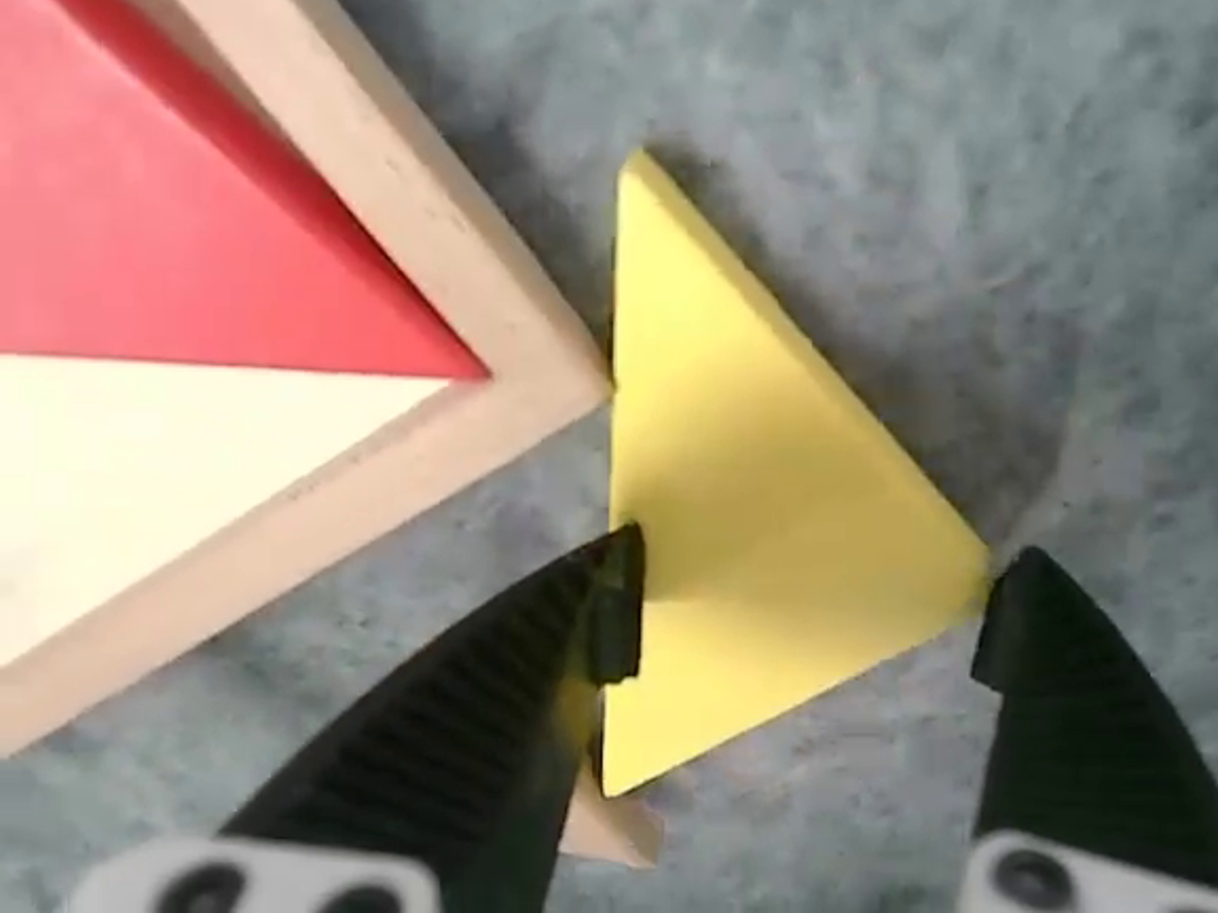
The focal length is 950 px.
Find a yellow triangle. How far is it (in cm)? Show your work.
Location: (806, 552)
Opposite edges: (613, 473), (928, 481)
Size in the image = sqrt((928 - 613)^2 + (481 - 473)^2) = 315 px
Physical size: about 3.6 cm
Depth = focal length * physical size / size in the image = 950 * 3.6 / 315 = 10.9 cm
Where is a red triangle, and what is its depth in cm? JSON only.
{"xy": [172, 235], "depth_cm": 9.7}
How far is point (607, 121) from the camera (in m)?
0.10
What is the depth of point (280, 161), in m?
0.10
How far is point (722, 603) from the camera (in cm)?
11.9
